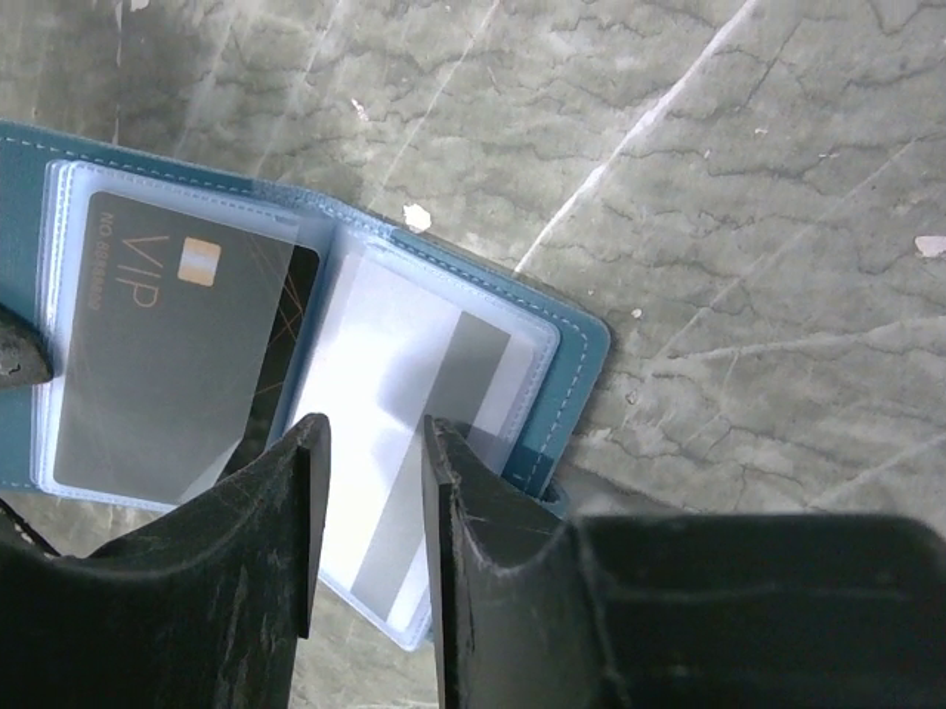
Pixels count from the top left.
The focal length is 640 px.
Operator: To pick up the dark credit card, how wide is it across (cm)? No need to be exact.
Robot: ~5 cm.
